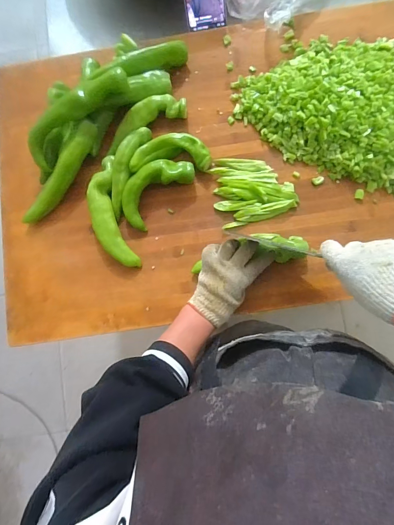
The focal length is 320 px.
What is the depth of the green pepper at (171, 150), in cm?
56.2
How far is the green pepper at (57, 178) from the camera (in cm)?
56.5
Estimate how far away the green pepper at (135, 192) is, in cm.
55.6
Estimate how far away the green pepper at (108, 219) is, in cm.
55.9
